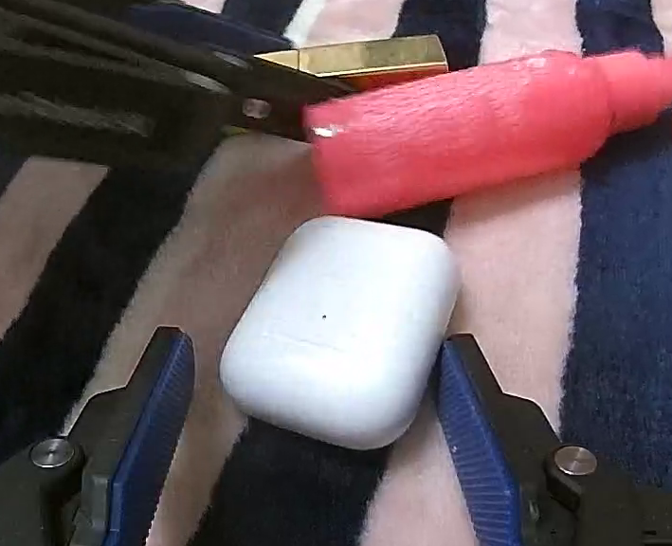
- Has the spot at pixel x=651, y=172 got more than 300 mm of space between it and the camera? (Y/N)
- N.
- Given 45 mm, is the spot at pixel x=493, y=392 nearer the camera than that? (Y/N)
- N.
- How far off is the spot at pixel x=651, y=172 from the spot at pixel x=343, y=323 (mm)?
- About 102 mm, straight-line.
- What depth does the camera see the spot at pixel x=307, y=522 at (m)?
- Maybe 0.112 m.
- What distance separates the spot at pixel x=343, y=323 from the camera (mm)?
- Depth: 113 mm.
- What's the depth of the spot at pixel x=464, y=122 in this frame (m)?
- Roughly 0.135 m from the viewpoint.
